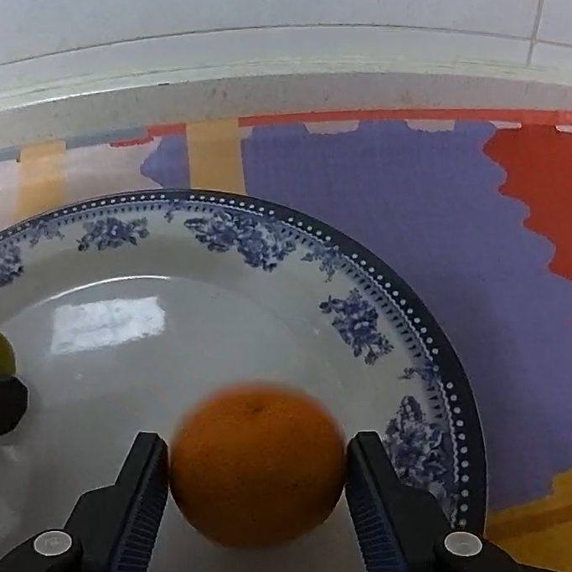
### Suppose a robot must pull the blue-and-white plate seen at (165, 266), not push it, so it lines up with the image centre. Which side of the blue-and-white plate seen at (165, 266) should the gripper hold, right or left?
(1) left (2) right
(2) right

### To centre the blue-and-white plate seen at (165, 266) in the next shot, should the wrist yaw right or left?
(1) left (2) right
(1) left

